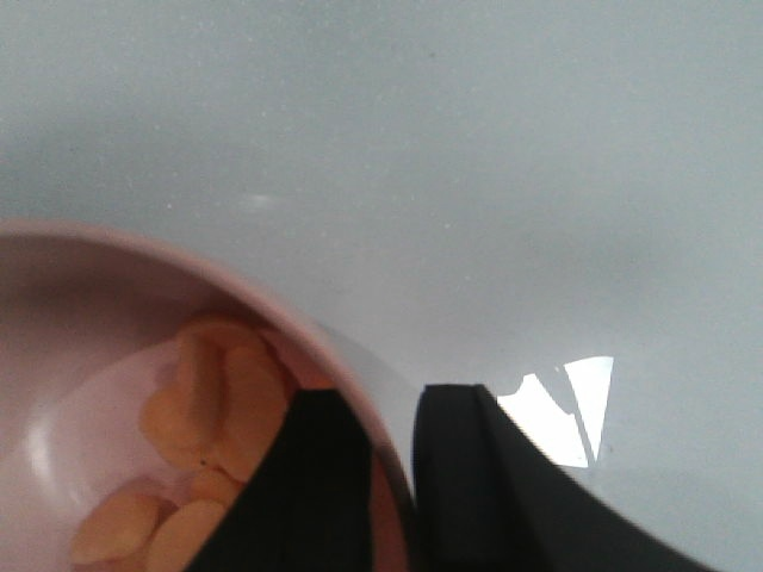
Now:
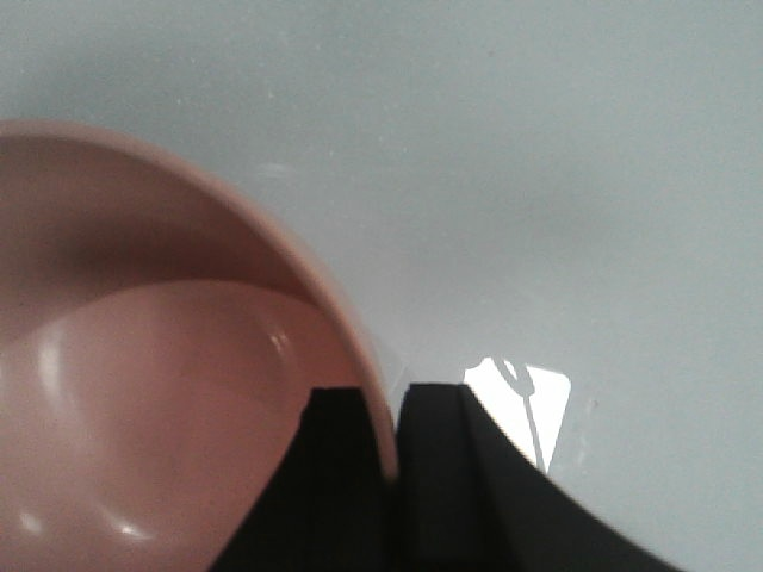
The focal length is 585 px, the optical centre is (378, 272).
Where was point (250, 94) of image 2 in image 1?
[163, 139]
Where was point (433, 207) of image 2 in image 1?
[387, 242]
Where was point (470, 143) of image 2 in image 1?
[420, 163]
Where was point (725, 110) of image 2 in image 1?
[720, 84]
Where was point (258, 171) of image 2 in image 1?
[183, 224]
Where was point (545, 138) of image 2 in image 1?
[507, 146]
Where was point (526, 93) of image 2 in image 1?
[478, 96]
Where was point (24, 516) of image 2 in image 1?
out of view
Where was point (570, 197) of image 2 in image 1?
[545, 210]
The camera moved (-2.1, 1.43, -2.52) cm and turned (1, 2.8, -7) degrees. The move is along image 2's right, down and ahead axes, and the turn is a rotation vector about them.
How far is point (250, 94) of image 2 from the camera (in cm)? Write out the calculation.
In image 1: (163, 139)
Lens distortion: small
Without the rotation = (163, 139) rotated by (-1, -2.8, 7) degrees = (149, 120)
Disparity in x = 149 - 250 = -101 px
Pixels from centre = 149 - 378 = -229 px
Depth = (focal length * move right - pixels from centre * move ahead) / disparity = (585 * (-2.1) - (-229) * (-2.52)) / (-101) = (-1228.5 - 577.08) / (-101) = -1805.58 / (-101) = 17.9 cm
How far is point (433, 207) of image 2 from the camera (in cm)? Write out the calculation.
In image 1: (387, 242)
Lens distortion: small
Without the rotation = (387, 242) rotated by (-1, -2.8, 7) degrees = (361, 252)
Disparity in x = 361 - 433 = -72 px
Pixels from centre = 361 - 378 = -17 px
Depth = (focal length * move right - pixels from centre * move ahead) / disparity = (585 * (-2.1) - (-17) * (-2.52)) / (-72) = (-1228.5 - 42.84) / (-72) = -1271.34 / (-72) = 17.7 cm
